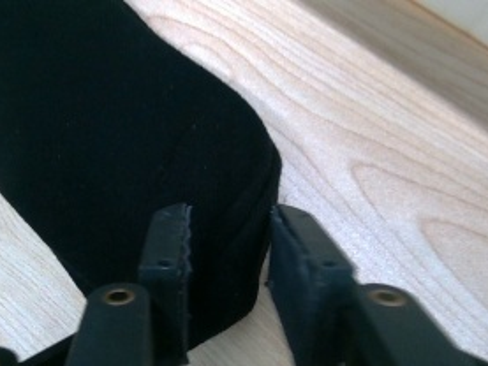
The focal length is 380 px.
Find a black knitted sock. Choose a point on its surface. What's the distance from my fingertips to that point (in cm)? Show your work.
Where the fingertips would meet: at (226, 233), depth ~ 11.2 cm
Black knitted sock: at (108, 134), depth ~ 12.8 cm
Forward = object depth - fingertip depth = 12.8 - 11.2 = 1.6 cm
Right of the fingertips ~ -3.8 cm
Down from the fingertips ~ -3.2 cm
Total distance = sqrt(forward**2 + right**2 + down**2) = sqrt(1.6**2 + (-3.8)**2 + (-3.2)**2) = 5.2 cm
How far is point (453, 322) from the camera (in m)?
0.119
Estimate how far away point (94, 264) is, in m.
0.118
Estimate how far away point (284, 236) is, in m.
0.083
